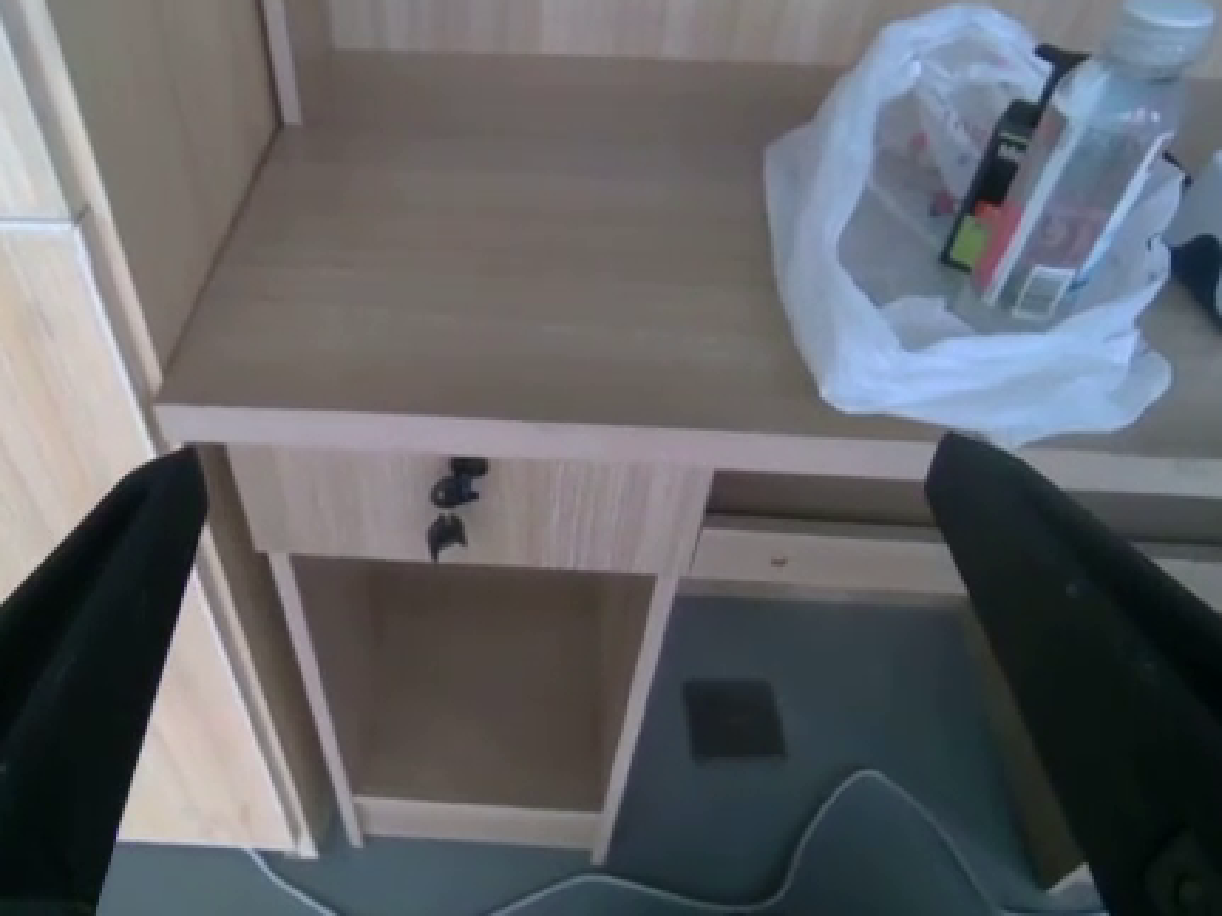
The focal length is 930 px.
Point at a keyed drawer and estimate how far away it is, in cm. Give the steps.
Position in the image: (568, 514)
Endpoints: (242, 500), (698, 521)
Apparent size = √((698 - 242)² + (521 - 500)²) = 456 px
Real size ≈ 28.3 cm
Distance = focal length · real size / apparent size = 930 · 28.3 / 456 = 57.7 cm
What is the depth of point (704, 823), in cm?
104.8
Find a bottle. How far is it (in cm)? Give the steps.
Position in the image: (1110, 123)
Endpoints: (1035, 134), (1139, 192)
Apparent size = √((1139 - 1035)² + (192 - 134)²) = 119 px
Real size ≈ 5.5 cm
Distance = focal length · real size / apparent size = 930 · 5.5 / 119 = 43.0 cm
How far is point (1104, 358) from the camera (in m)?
0.473
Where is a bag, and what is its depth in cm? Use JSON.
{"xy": [925, 95], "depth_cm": 64.5}
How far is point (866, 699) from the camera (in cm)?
113.7
